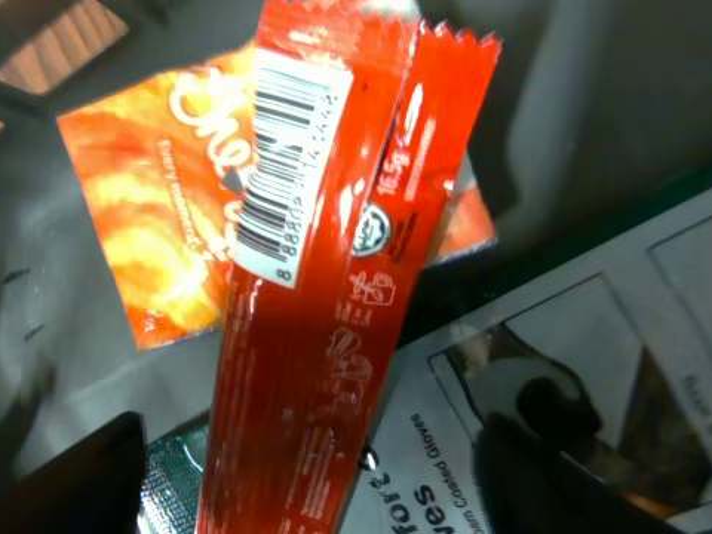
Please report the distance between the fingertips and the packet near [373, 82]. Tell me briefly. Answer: The Euclidean distance from the gripper fingertips to the packet near [373, 82] is 2.6 in.
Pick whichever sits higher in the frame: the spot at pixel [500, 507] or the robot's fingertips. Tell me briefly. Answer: In the frame, the robot's fingertips appear higher than the spot at pixel [500, 507].
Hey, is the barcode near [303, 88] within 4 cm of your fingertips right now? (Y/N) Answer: N
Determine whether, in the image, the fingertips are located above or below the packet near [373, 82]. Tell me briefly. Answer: The fingertips appear below the packet near [373, 82] in the image.
